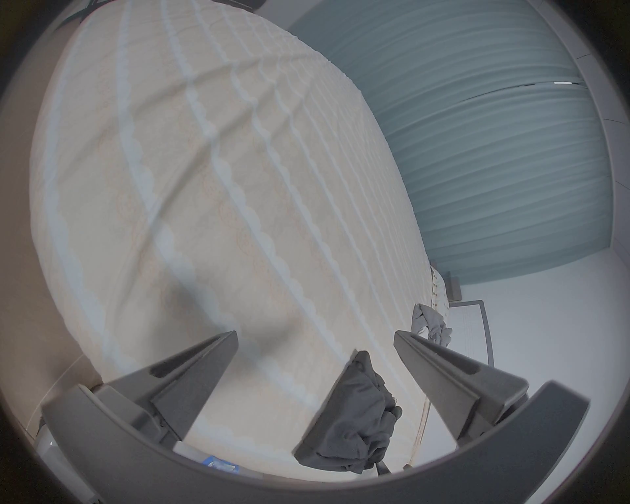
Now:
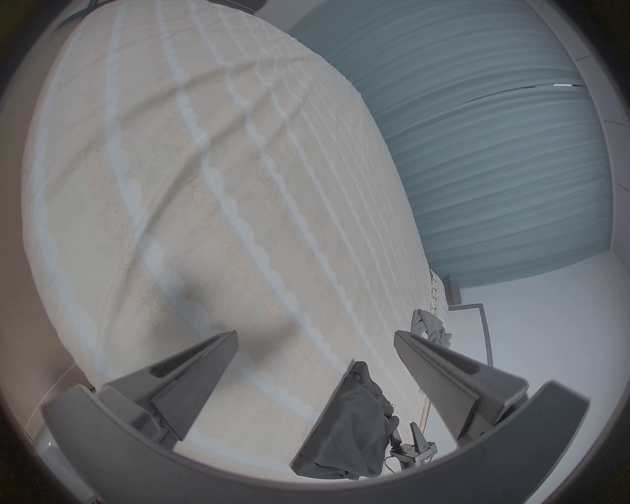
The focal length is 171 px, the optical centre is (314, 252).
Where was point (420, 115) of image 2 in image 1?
[419, 112]
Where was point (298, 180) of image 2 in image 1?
[302, 173]
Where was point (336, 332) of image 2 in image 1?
[339, 321]
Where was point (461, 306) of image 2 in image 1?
[461, 303]
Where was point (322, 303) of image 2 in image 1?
[326, 291]
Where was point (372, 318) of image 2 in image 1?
[374, 309]
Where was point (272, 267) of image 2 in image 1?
[279, 254]
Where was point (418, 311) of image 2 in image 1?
[419, 306]
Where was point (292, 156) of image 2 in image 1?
[296, 149]
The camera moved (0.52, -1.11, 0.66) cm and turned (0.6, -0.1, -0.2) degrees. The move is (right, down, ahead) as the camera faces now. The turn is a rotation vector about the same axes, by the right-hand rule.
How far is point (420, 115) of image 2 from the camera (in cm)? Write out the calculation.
Match in image 1: (419, 112)
Lens distortion: too large to triangulate
Estimated depth ≈ 99.9 cm
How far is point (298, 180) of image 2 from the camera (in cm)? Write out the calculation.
Match in image 1: (302, 173)
Lens distortion: small
With the camera's turn undone = (302, 173) rotated by (-0.6, 0.1, 0.2) degrees = (303, 175)
Disparity in x = 303 − 298 = 5 px, too small to triangulate
Estimated depth ≈ 22.1 cm
